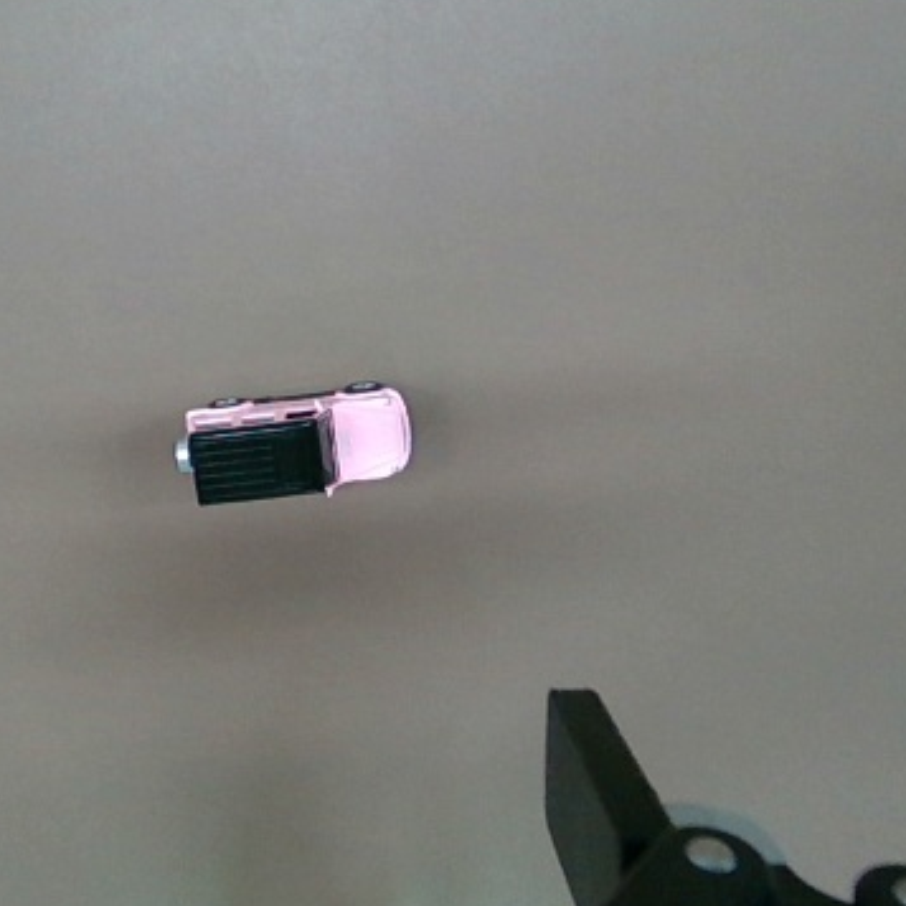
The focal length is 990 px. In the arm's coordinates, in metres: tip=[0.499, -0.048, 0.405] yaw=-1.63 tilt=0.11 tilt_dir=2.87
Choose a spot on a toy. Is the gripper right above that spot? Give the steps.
Toy: pixel (267, 447)
Spot straight below the gripper: (321, 305)
Error right in the picture ≈ -0.029 m
Error up in the picture ≈ -0.068 m
Picture right, in the arm's axes = (cos(yaw), sin(yaw)) = (cos(-1.63), sin(-1.63)) = (-0.059, -0.998)
Picture up, in the arm's axes = (-sin(yaw), cos(yaw)) = (0.998, -0.059)
Move = error right * picture right + error up * picture up = -0.029 * (-0.059, -0.998) + (-0.068) * (0.998, -0.059) = (-0.066, 0.033) m
New position = tip + move = (0.499, -0.048) + (-0.066, 0.033) = (0.433, -0.015) m
Length of the move = sqrt((-0.066)^2 + 0.033^2) = 0.074 m
Lined up (within 0.02 m)? 0.074 >= 0.02, so no
